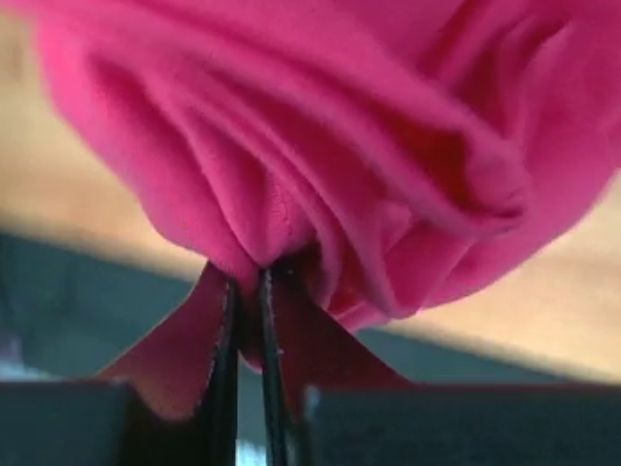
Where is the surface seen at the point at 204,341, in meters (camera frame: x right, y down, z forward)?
(-0.014, 0.015, 0.095)

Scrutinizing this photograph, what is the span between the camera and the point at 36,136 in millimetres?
472

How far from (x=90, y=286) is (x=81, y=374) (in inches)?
2.71

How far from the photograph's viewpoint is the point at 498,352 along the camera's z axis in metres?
0.432

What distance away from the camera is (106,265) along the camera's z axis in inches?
18.98

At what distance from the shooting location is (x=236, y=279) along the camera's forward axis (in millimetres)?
126

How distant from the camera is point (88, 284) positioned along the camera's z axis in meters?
0.489

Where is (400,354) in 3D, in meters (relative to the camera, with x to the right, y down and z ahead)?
(0.056, 0.075, 0.447)

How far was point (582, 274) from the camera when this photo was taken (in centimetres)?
40.8

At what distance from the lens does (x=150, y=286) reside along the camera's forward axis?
1.566ft

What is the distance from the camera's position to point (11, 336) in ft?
1.698

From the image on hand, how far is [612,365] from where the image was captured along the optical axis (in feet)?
1.370

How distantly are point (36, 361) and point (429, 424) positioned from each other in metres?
0.534

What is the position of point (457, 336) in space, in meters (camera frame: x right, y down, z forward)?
(0.089, 0.062, 0.436)

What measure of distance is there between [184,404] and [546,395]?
45 mm

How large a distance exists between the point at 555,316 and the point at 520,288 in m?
0.026
